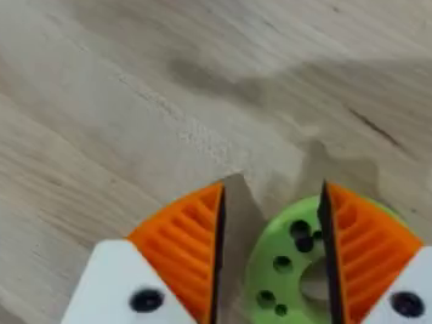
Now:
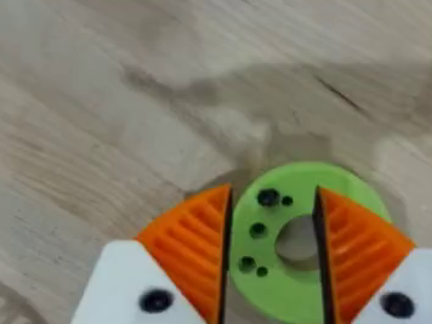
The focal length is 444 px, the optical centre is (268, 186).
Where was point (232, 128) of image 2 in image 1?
[256, 163]
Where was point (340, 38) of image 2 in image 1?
[377, 65]
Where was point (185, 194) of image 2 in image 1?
hidden
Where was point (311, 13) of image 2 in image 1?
[344, 38]
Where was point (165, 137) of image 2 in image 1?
[185, 173]
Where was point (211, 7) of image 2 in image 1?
[235, 34]
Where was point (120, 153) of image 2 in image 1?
[138, 189]
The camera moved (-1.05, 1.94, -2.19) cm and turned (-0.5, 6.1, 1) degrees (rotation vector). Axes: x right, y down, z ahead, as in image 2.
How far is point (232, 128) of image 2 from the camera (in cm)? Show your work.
Match in image 1: (256, 163)
Lens distortion: small
Corrected for the turn = (256, 163) rotated by (0.5, -6.1, -1) degrees = (208, 160)
Shift in y = 160 - 128 = 32 px
Pixels from centre = 160 - 186 = -26 px
Depth = (focal length * move down - pixels from centre * move ahead) / shift = (444 * 1.94 - (-26) * (-2.19)) / 32 = (861.36 - 56.94) / 32 = 804.42 / 32 = 25.1 cm
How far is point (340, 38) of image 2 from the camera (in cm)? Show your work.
Match in image 1: (377, 65)
Lens distortion: small
Corrected for the turn = (377, 65) rotated by (0.5, -6.1, -1) degrees = (326, 62)
Shift in y = 62 - 38 = 24 px
Pixels from centre = 62 - 186 = -124 px
Depth = (focal length * move down - pixels from centre * move ahead) / shift = (444 * 1.94 - (-124) * (-2.19)) / 24 = (861.36 - 271.56) / 24 = 589.8 / 24 = 24.6 cm
